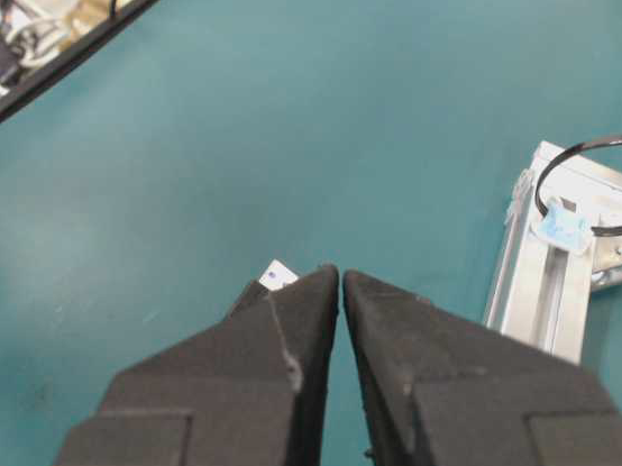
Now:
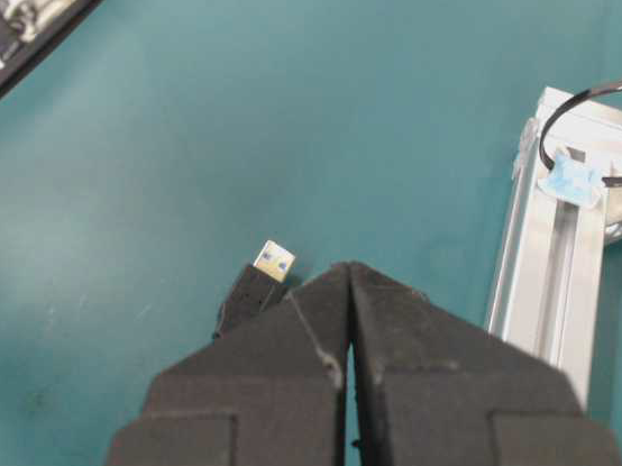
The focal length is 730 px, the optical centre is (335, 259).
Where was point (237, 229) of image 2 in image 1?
[243, 249]
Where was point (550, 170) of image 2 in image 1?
[544, 215]
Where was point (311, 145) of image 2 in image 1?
[317, 177]
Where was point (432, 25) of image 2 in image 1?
[437, 77]
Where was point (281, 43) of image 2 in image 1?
[294, 80]
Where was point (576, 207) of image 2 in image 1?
[566, 252]
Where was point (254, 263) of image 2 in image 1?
[259, 280]
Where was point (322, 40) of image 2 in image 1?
[333, 82]
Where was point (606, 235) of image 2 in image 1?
[592, 282]
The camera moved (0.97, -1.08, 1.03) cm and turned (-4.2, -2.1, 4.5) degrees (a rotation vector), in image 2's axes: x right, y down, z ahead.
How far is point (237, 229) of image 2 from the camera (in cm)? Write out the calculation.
Match in image 1: (243, 249)
Lens distortion: small
Without the rotation = (243, 249) rotated by (4.2, 2.1, -4.5) degrees = (267, 202)
Shift in x = 267 - 237 = 30 px
Pixels from centre = 267 - 335 = -68 px
Depth = (focal length * move right - pixels from centre * move ahead) / shift = (730 * 0.97 - (-68) * 1.03) / 30 = (708.1 - (-70.04)) / 30 = 778.14 / 30 = 25.9 cm
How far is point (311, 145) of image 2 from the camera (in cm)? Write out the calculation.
Match in image 1: (317, 177)
Lens distortion: small
Without the rotation = (317, 177) rotated by (4.2, 2.1, -4.5) degrees = (335, 123)
Shift in x = 335 - 311 = 24 px
Pixels from centre = 335 - 335 = 0 px
Depth = (focal length * move right - pixels from centre * move ahead) / shift = (730 * 0.97 - 0 * 1.03) / 24 = (708.1 - 0) / 24 = 708.1 / 24 = 29.5 cm
